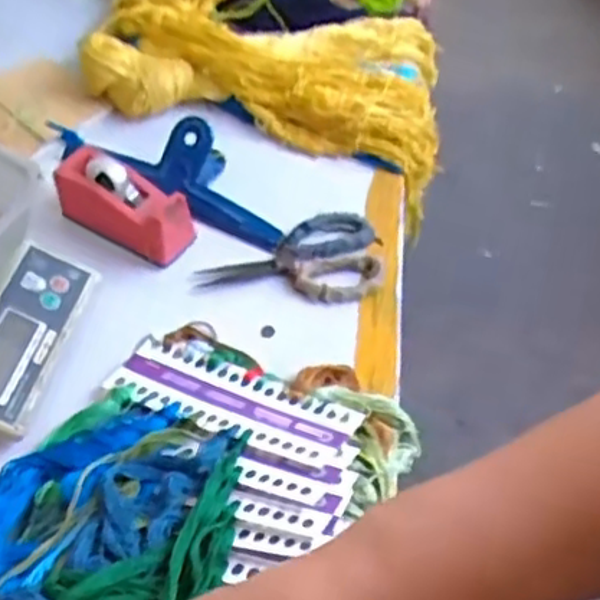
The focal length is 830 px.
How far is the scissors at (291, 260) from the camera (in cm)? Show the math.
Edge pixels: (193, 275), (381, 275)
Physical size parallel to the image plane ≈ 20.3 cm
Size in pixels = 381 − 193 = 188 px
Distance = focal length × physical size ÷ size in pixels = 830 × 20.3 ÷ 188 = 89.6 cm
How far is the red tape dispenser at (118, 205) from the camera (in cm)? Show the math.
Edge pixels: (56, 168), (192, 242)
Physical size parallel to the image plane ≈ 16.8 cm
Size in pixels = √((192 − 56)² + (242 − 168)²) = 155 px
Distance = focal length × physical size ÷ size in pixels = 830 × 16.8 ÷ 155 = 90.0 cm
